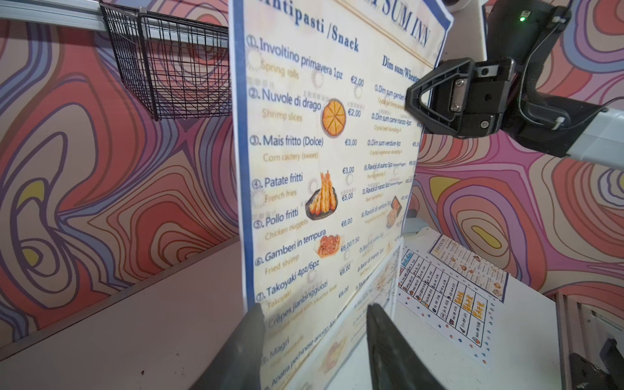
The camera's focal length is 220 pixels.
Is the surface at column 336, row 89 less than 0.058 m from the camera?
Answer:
No.
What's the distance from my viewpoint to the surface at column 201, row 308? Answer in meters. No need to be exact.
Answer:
Around 0.45 m.
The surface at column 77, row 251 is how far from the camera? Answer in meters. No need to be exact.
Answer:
Around 0.39 m.
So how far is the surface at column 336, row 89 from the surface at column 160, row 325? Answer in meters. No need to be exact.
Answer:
Around 0.51 m.
